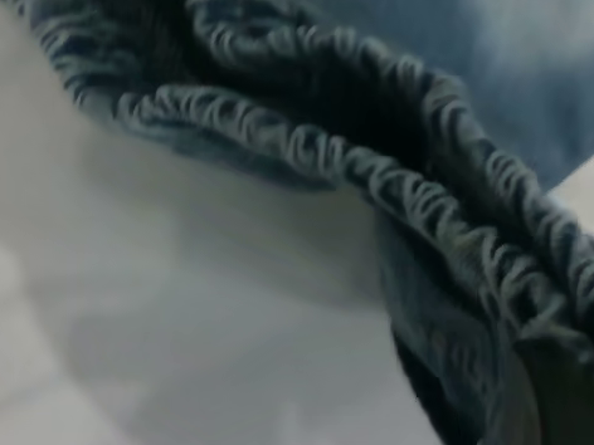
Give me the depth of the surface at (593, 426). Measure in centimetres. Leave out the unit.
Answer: 9.9
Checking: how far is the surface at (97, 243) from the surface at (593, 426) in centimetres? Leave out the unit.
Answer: 21.0
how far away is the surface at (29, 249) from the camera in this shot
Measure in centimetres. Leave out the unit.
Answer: 26.6
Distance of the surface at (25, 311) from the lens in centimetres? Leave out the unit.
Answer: 27.0
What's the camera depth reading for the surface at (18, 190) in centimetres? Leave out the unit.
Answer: 26.0
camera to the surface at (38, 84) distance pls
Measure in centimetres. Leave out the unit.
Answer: 25.5
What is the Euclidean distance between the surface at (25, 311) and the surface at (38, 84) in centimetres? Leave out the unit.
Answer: 7.8
